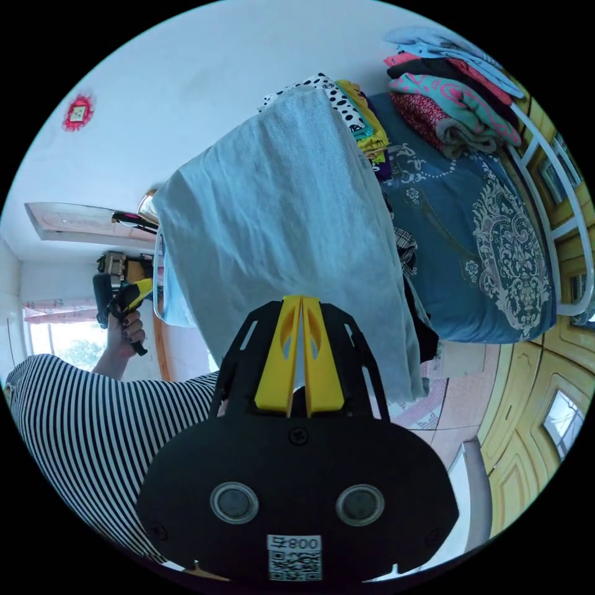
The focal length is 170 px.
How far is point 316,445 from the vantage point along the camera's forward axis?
0.136 feet

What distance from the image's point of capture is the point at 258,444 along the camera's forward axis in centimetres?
4.1

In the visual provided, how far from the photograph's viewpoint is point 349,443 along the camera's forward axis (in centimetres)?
4.2

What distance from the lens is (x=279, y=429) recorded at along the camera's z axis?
4.5 centimetres

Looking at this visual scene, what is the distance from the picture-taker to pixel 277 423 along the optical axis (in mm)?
47

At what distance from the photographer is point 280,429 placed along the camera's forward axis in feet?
0.149

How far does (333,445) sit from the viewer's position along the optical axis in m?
0.042

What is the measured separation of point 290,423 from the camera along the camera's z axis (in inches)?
1.88
